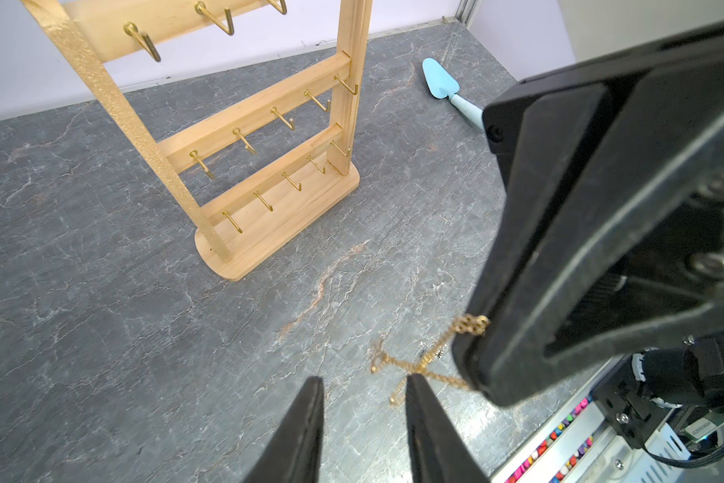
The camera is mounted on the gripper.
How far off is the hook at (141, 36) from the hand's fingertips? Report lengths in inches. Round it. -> Approximately 8 in
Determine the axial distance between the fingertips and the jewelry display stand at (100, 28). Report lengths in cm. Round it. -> Approximately 11 cm
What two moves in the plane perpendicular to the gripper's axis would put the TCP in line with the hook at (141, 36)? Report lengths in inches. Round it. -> 5 in to the left, 4 in up
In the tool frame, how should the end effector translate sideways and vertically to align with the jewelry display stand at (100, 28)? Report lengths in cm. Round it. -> 13 cm to the left, 11 cm up
